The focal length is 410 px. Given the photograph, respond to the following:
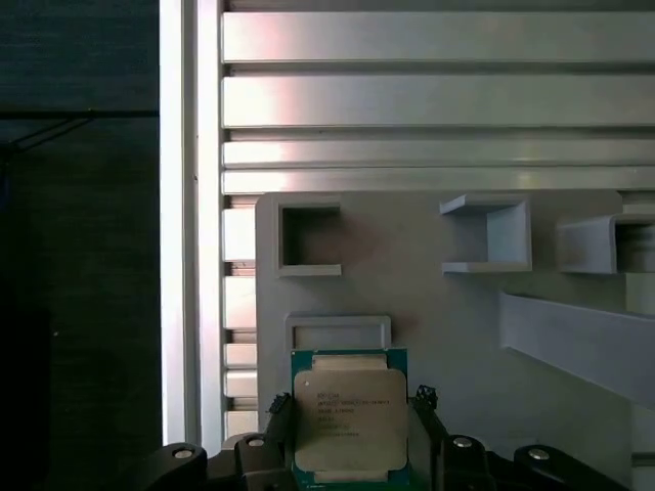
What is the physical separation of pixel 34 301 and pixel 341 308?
114.2 centimetres

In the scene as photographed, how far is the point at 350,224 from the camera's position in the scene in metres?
0.234

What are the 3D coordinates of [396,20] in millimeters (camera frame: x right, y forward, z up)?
(42, 243, 139)

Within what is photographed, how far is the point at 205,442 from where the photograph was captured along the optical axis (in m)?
0.237

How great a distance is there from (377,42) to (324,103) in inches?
1.93

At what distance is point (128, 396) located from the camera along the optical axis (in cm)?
105.4

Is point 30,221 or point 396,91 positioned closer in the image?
point 396,91

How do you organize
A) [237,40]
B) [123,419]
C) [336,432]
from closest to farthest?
[336,432]
[237,40]
[123,419]

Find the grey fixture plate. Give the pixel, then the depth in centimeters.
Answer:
[430, 297], 23.4 centimeters

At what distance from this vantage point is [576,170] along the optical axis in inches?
9.57

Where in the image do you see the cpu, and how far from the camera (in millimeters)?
(348, 419), 153 millimeters

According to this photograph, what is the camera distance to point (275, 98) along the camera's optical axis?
0.241 metres

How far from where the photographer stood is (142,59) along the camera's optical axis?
108.4cm

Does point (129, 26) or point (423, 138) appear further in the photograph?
point (129, 26)

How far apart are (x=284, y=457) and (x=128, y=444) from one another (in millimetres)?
1152

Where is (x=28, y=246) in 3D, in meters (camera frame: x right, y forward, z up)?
(-0.792, 1.066, 0.013)

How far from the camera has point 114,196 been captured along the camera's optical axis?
3.510ft

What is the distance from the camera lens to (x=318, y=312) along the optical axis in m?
0.233

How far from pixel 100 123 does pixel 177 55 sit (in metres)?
1.009
